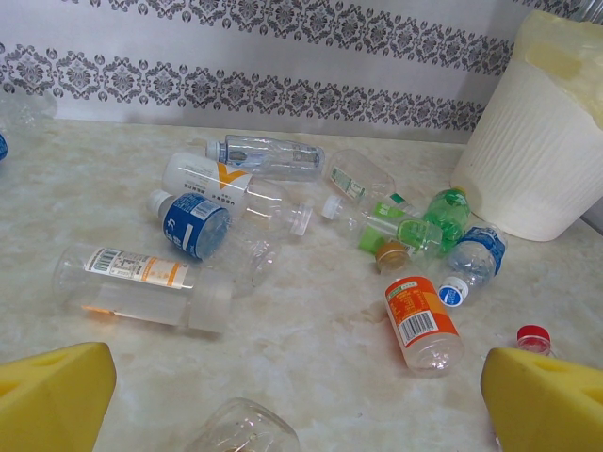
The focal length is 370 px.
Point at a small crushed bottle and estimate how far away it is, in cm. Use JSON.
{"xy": [430, 343], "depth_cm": 35.4}
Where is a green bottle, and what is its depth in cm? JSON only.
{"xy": [448, 211], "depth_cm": 53.6}
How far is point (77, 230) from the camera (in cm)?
41.8
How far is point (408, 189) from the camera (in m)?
0.673
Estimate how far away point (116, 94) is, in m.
0.578
